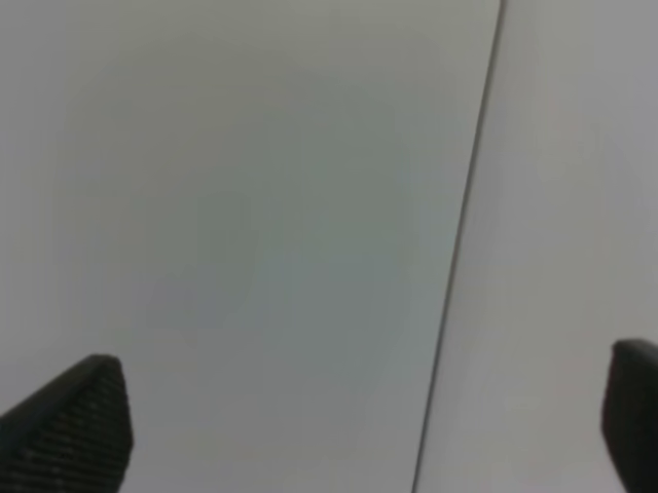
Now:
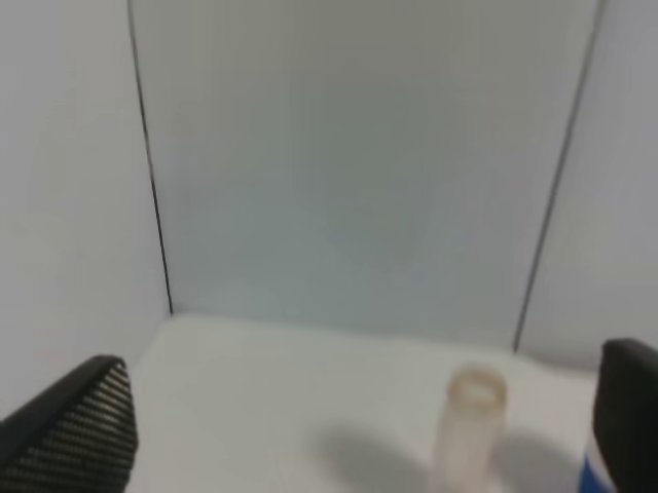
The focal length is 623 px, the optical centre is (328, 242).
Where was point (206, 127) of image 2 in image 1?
out of view
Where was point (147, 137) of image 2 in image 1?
out of view
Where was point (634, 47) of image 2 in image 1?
[488, 234]
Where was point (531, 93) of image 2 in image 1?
[369, 283]
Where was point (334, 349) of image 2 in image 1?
out of view
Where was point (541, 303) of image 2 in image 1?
out of view
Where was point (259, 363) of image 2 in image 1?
out of view
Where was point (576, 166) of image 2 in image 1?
[425, 377]
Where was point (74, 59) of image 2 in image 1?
out of view
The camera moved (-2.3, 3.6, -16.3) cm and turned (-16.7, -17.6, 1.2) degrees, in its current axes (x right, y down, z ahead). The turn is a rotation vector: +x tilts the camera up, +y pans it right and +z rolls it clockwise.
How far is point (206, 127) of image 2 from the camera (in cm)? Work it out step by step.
Match in image 1: out of view, so can't triangulate
Depth: about 62.9 cm
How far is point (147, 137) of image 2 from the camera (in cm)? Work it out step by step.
Match in image 1: out of view, so can't triangulate
Depth: about 64.7 cm
